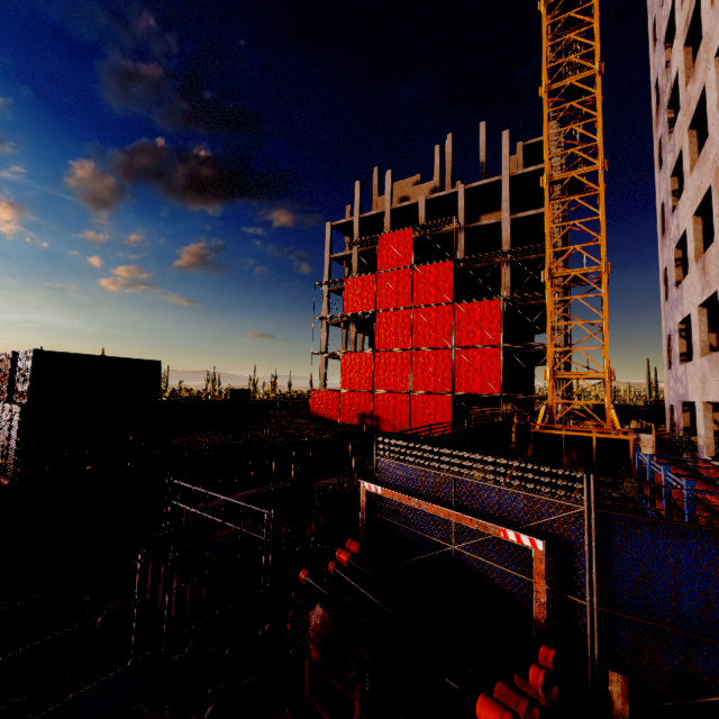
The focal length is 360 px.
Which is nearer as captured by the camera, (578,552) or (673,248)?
(578,552)

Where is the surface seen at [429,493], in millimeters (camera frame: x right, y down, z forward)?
(1250, 2391, 6402)

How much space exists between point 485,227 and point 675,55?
664 inches

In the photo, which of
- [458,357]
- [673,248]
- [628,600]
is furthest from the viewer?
[458,357]

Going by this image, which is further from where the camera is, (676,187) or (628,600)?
(676,187)

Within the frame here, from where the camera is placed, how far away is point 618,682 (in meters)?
3.64

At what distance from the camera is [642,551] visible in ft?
13.6

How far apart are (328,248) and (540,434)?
1305 inches

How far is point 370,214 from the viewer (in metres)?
40.3

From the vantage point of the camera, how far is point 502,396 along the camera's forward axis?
3105 centimetres

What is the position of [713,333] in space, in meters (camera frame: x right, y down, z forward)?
(17.90, -1.33, 18.16)

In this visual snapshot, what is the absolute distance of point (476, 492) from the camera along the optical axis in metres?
5.68

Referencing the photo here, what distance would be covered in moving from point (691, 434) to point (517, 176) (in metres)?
25.2

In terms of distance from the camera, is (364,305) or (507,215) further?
(364,305)

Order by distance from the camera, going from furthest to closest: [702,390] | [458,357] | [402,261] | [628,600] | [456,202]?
[456,202]
[402,261]
[458,357]
[702,390]
[628,600]

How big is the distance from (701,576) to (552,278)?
56.8ft

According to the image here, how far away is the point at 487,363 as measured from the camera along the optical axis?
29.8m

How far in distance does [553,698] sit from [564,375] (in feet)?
50.6

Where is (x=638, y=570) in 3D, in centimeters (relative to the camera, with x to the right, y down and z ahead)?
(322, 243, 414)

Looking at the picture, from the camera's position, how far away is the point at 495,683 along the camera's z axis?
412 centimetres

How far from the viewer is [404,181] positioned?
156 feet

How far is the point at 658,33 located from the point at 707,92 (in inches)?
516

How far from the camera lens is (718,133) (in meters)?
12.4
